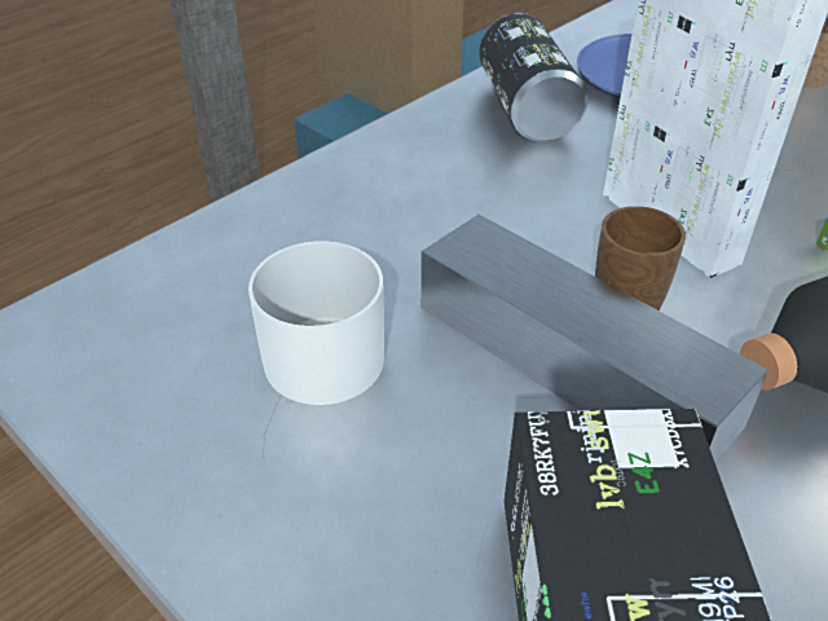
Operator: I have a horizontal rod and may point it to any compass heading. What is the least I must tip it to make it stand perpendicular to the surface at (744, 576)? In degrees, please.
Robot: 90
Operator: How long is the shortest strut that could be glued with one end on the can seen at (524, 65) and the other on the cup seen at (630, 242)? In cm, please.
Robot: 19.0
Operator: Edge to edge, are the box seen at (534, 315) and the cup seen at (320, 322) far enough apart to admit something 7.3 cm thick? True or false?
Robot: false
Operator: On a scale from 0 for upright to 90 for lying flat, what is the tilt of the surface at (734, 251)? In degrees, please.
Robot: 0
